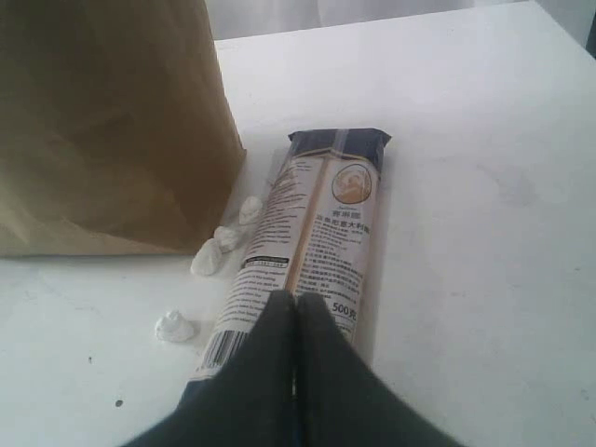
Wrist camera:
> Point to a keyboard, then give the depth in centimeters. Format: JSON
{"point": null, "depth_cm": null}
> Going by depth from the camera, is the point at (381,88) the nearer one relative to the point at (250,345)? Format: JSON
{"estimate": false}
> Find the long dark pasta packet. Give the pixel, then the depth in centimeters. Format: JSON
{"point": [317, 234], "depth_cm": 31.9}
